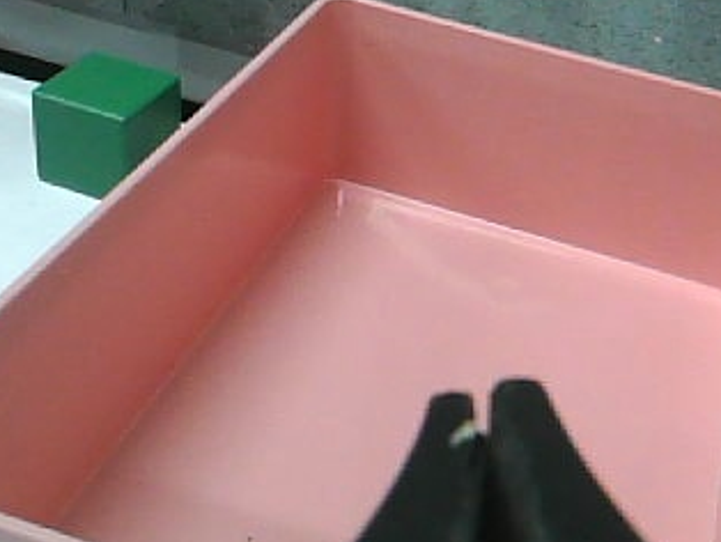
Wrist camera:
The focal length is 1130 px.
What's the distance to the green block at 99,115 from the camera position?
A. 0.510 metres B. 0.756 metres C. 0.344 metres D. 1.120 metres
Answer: A
